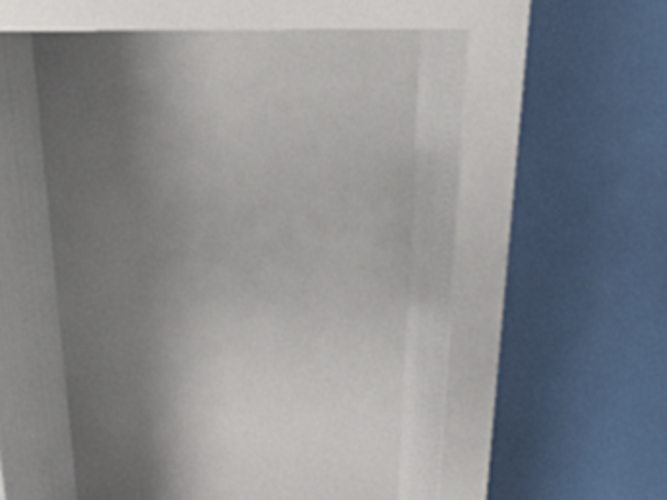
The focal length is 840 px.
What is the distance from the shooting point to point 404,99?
12.7 cm

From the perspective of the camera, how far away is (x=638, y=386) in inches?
5.89

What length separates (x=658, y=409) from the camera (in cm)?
15.1

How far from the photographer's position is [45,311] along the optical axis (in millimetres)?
127

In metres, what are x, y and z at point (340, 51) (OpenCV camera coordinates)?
(0.001, -0.030, 0.124)

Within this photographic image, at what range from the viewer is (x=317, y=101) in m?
0.13

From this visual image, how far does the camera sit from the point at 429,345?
0.12 metres

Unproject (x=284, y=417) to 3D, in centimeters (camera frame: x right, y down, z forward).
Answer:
(-0.9, 2.9, 14.4)

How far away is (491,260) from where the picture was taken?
0.10m

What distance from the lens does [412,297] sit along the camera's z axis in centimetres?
13.3
